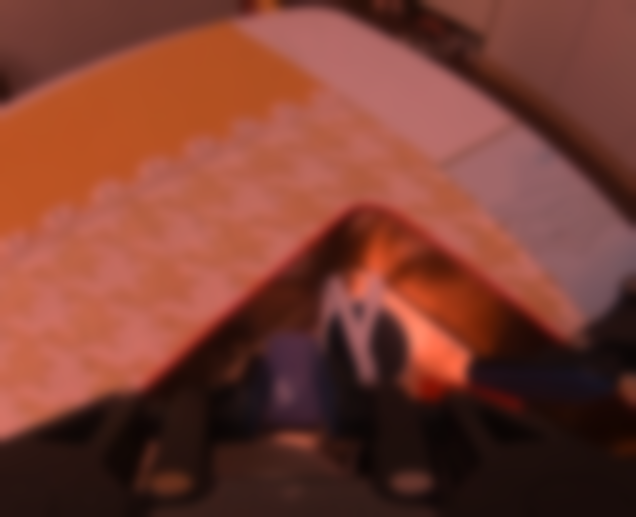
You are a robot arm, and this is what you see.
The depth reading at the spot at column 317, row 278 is 18 cm.
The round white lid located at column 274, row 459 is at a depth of 14 cm.
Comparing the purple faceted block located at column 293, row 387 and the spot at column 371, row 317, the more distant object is the spot at column 371, row 317.
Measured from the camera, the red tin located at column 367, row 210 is 16 cm away.
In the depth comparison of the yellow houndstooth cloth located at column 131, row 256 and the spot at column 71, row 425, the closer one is the spot at column 71, row 425.
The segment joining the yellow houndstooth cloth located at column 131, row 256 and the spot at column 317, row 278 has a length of 11 cm.
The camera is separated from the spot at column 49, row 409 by 16 cm.
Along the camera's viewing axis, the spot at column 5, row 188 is 23 cm out.
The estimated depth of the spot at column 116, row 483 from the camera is 5 cm.
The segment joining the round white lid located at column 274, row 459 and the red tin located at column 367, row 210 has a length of 10 cm.
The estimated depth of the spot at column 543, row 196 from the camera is 27 cm.
